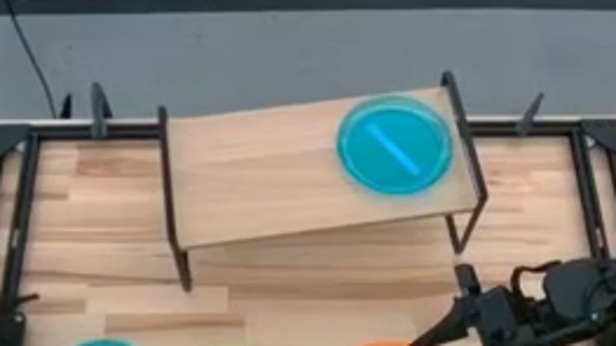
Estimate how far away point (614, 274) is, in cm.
71.1
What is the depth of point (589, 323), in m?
0.74
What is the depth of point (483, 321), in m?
0.75
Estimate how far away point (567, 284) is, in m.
0.72
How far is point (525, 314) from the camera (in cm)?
79.0
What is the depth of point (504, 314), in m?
0.74
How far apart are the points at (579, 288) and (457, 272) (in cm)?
15.4
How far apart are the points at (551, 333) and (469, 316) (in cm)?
9.0
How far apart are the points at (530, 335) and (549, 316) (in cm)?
6.2
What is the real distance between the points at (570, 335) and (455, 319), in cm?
11.9
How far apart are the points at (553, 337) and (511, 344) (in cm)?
7.6
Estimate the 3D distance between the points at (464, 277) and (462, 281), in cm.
0.6
